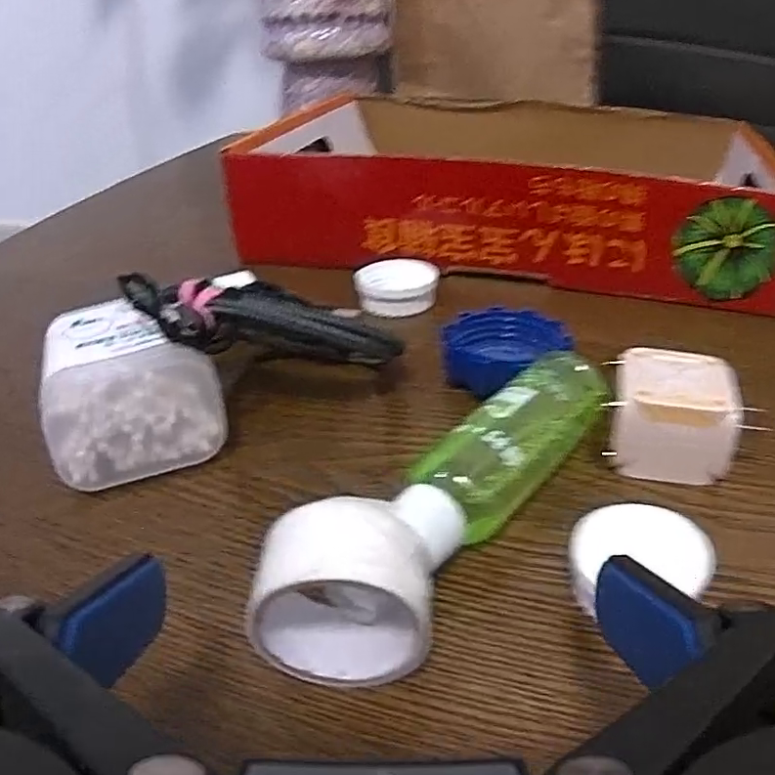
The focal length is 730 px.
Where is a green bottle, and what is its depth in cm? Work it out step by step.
Pixel: (509, 434)
Endpoints: (479, 403), (548, 479)
Apparent size = √((548 − 479)² + (479 − 403)²) = 103 px
True size ≈ 3.3 cm
Distance from the camera = focal length × true size ÷ apparent size = 730 × 3.3 ÷ 103 = 23.4 cm
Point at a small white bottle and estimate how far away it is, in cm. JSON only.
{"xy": [354, 554], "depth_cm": 16.1}
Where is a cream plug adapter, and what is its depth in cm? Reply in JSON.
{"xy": [676, 414], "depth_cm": 22.7}
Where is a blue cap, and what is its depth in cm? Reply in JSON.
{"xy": [504, 345], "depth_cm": 30.2}
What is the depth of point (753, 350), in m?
0.322
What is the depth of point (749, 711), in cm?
7.0
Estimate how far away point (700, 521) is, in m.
0.224
